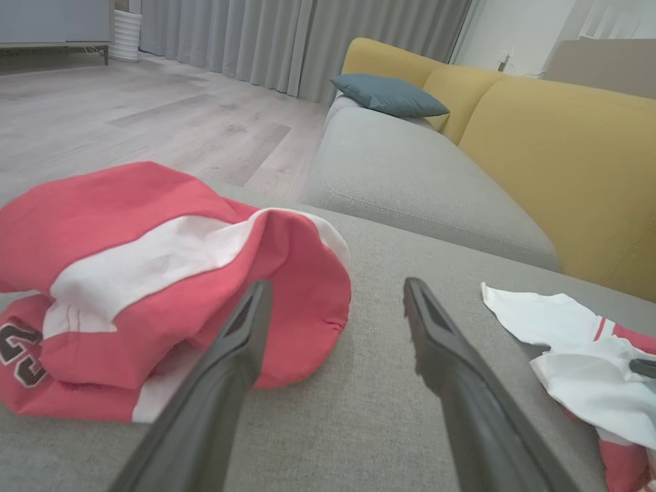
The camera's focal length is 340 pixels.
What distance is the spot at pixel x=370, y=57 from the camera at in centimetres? 258.7
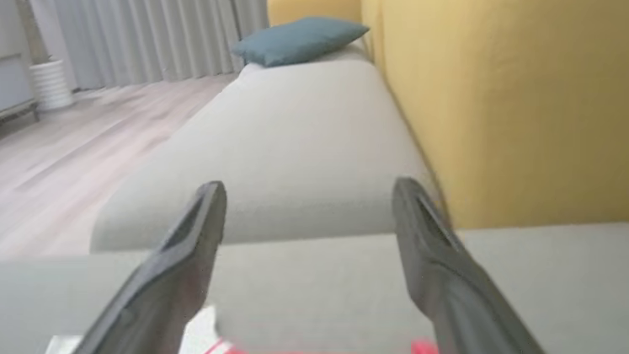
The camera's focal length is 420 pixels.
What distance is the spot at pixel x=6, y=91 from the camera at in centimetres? 258.4
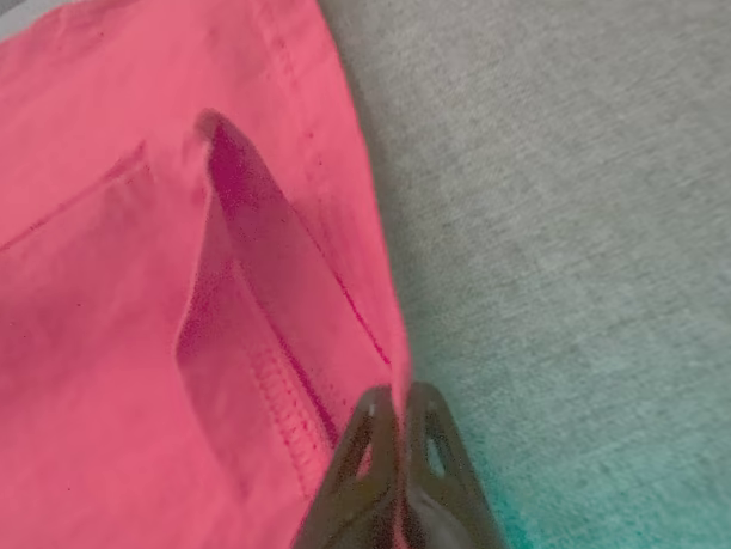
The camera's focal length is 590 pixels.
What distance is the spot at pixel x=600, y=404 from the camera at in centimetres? 10.2
